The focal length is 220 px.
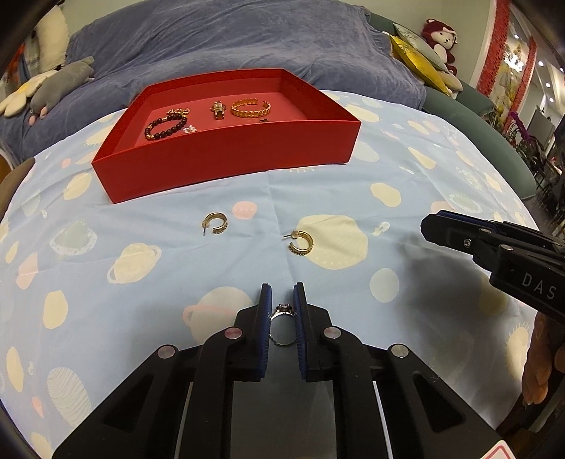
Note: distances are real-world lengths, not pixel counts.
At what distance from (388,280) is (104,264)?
0.207 m

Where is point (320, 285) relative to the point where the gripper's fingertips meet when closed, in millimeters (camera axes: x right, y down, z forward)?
(23, -5, 2)

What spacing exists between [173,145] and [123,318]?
0.125 metres

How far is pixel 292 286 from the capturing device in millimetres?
131

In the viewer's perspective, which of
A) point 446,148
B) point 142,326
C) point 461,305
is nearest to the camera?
point 142,326

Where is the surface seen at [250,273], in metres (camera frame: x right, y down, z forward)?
(-0.021, 0.022, 0.133)

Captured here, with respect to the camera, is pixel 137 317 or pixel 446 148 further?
pixel 446 148

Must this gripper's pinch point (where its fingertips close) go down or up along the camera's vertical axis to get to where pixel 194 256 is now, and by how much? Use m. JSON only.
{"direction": "up", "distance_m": 0.022}

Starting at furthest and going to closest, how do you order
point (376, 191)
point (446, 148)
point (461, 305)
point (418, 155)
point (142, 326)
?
point (446, 148), point (418, 155), point (376, 191), point (461, 305), point (142, 326)

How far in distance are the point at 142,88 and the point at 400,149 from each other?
829mm

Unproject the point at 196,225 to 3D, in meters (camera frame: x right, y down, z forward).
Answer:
(-0.064, -0.008, 0.150)

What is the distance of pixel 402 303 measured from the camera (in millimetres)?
129

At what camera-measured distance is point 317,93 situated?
0.225 m

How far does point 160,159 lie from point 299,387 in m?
0.179

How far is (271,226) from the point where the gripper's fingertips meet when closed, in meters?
0.051

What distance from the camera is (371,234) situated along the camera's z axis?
0.531ft

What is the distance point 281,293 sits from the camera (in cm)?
12.7

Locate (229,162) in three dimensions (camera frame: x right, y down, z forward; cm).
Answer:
(-4.5, -6.2, 17.0)

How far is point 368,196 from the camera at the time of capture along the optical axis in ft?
0.619

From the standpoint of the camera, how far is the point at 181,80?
0.259m

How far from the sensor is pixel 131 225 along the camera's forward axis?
0.469 ft

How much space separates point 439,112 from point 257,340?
127.9cm

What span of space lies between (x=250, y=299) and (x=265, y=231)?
0.167 feet

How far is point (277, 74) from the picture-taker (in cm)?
30.3

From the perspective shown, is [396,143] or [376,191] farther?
[396,143]

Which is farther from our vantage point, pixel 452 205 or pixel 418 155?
pixel 418 155

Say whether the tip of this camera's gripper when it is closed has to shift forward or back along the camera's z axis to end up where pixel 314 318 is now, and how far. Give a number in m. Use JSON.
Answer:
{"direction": "back", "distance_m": 0.042}
